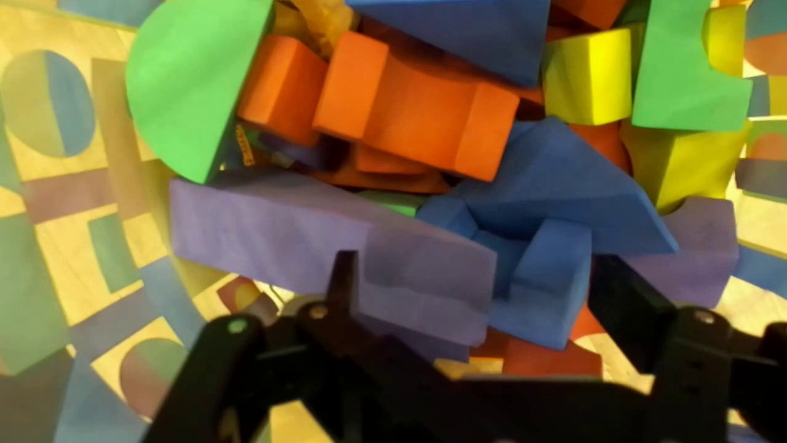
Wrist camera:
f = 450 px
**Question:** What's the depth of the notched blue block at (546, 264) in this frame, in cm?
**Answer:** 17.1 centimeters.

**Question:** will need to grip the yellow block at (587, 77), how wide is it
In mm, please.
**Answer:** 39 millimeters.

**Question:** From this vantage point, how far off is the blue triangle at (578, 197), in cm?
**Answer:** 17.4 centimeters.

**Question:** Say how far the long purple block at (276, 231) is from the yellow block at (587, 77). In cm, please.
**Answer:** 14.2 centimeters.

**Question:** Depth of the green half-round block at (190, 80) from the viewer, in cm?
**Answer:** 16.8 centimeters.

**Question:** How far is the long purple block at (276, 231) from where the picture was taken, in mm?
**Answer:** 180 millimeters.

